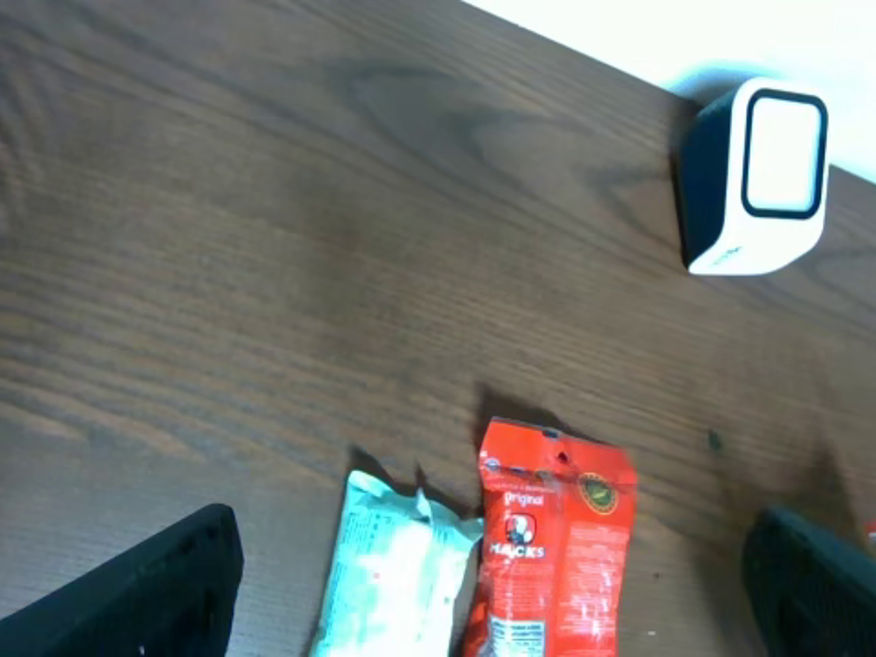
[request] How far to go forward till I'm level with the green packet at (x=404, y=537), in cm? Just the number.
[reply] 16.5
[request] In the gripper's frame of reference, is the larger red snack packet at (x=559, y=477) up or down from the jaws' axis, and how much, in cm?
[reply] 16.3 down
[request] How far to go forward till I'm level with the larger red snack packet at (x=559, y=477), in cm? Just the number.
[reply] 20.8
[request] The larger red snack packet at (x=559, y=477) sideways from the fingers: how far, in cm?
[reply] 4.3 to the right
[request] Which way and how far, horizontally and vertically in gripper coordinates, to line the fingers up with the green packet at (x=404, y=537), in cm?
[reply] 4.5 to the left, 16.8 down
